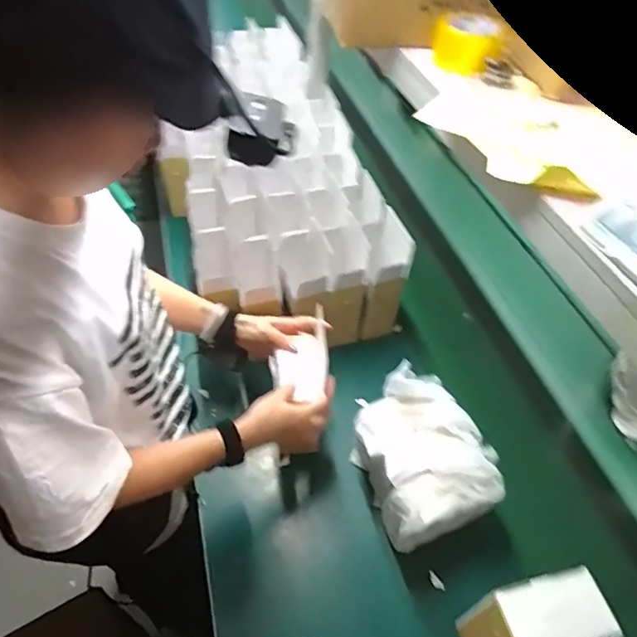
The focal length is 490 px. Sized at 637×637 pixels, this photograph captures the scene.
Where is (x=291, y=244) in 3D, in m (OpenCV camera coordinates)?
(-0.049, -0.135, 0.887)

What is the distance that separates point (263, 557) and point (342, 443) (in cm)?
21.4

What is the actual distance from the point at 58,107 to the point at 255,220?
0.53 meters

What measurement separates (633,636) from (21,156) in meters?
1.08

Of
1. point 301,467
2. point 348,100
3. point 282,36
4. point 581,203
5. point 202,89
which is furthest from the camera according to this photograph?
point 282,36

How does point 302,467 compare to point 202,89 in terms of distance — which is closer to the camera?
point 202,89

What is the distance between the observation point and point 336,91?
1.16 meters

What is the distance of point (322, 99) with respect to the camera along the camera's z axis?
117.3cm

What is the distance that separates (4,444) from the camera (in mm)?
405

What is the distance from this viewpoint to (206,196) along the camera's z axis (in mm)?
972

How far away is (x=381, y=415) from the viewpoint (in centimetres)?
74.7

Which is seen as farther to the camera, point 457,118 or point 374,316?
point 374,316

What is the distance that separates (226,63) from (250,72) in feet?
0.25

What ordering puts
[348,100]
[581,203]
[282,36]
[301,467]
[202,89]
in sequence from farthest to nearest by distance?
[282,36] → [348,100] → [301,467] → [581,203] → [202,89]

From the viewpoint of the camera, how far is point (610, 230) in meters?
0.49

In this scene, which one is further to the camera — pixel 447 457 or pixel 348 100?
pixel 348 100

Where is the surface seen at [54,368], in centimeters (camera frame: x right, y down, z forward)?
(-23.4, 4.4, 43.0)

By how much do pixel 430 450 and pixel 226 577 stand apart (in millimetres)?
351

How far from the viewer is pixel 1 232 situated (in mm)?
397

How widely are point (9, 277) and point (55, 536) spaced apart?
0.823ft

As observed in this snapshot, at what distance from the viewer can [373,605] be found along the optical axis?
0.68 meters

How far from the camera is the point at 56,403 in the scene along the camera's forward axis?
449 millimetres

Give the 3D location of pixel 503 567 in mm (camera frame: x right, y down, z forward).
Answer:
(268, 360, 714)
